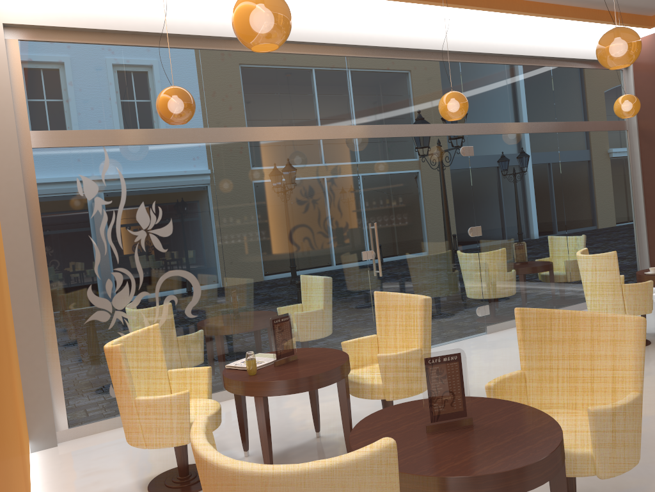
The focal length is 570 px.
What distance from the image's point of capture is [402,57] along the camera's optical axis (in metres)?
6.58

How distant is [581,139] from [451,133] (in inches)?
93.7

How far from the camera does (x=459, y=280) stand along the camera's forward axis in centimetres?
694

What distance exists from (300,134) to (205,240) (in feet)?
4.96

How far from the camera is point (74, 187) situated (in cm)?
491

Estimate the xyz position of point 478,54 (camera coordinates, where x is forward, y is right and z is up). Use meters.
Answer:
(7.14, 1.90, 2.40)

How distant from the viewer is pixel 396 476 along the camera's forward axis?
59.2 inches

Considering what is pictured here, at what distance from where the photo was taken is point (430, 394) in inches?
94.2

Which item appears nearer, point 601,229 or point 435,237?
point 435,237

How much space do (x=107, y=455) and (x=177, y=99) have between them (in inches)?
110

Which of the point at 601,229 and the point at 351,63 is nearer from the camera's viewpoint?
the point at 351,63

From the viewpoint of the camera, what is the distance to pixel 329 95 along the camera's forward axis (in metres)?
6.12

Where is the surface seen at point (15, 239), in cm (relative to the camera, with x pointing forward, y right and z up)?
(462, -254, 5)

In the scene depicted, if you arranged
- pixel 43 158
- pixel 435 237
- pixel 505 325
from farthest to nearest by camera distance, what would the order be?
pixel 505 325 → pixel 435 237 → pixel 43 158

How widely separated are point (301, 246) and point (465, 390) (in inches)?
145

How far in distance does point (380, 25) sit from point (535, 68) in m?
2.56

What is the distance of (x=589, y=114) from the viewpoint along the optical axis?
320 inches

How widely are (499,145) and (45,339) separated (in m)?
5.63

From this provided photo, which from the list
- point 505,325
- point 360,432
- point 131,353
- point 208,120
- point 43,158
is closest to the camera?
point 360,432

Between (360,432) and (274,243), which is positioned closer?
(360,432)

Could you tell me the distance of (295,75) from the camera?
5934 millimetres

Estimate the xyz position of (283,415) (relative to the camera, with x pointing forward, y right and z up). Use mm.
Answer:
(4897, -384, -1461)

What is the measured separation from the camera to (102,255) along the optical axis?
16.4ft
